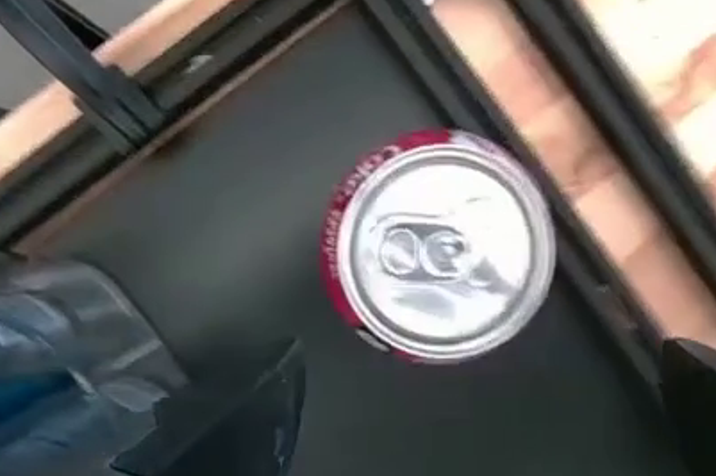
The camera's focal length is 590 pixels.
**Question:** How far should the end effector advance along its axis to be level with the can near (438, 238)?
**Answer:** 4.0cm.

